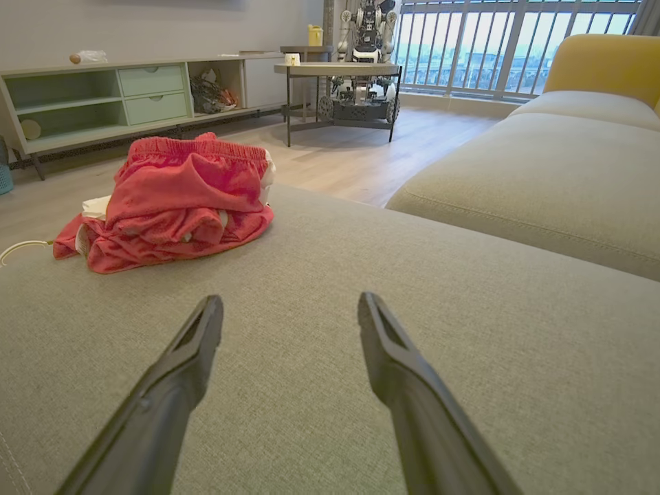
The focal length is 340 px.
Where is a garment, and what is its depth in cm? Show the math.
Position in the image: (188, 210)
Opposite edges: (150, 137), (172, 260)
Span in pixels = √((172 − 150)² + (260 − 137)²) = 125 px
Physical span ≈ 12.0 cm
Depth = focal length × physical span / span in pixels = 340 × 12.0 / 125 = 32.6 cm
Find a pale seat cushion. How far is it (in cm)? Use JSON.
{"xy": [578, 186], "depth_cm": 56.5}
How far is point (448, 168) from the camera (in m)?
0.677
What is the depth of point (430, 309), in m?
0.273
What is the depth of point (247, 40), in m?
2.725
